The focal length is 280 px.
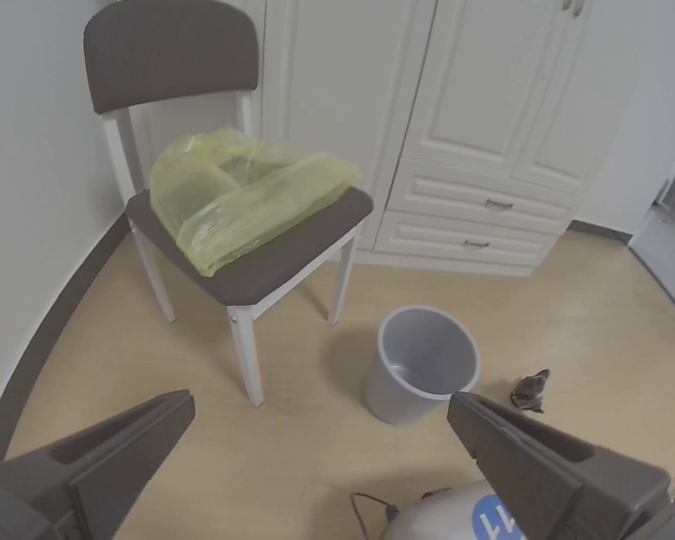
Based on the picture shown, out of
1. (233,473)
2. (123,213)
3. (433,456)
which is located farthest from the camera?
(123,213)

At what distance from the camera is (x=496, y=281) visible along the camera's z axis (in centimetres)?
114.4

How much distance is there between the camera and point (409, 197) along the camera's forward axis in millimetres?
875

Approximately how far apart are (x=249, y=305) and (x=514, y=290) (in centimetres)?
115.6

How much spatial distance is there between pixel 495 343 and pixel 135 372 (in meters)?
1.115

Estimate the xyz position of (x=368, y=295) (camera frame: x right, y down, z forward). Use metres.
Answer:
(0.107, 0.086, 0.974)

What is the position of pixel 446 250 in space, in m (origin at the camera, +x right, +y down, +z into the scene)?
(0.418, -0.071, 1.044)

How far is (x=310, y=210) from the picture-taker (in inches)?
17.73

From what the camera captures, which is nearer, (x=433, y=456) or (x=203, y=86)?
(x=203, y=86)

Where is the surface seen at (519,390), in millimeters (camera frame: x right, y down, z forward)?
(494, 328, 661)

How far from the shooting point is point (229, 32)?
0.454 m

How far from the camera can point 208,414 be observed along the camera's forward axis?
599 mm

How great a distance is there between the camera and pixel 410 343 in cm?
71.2

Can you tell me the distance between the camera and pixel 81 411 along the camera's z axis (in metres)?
0.506

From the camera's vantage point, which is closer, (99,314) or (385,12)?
(385,12)

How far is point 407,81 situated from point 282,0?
365 millimetres

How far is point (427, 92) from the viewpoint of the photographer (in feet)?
2.134

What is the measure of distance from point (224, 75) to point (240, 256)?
435 millimetres

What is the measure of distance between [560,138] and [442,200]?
0.463 metres

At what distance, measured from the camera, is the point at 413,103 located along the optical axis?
0.672m

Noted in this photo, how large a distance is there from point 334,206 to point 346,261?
0.199 meters

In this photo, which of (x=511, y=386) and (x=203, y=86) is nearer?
(x=203, y=86)

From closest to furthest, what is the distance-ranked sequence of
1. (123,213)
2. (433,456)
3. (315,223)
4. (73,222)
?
(315,223) < (433,456) < (73,222) < (123,213)
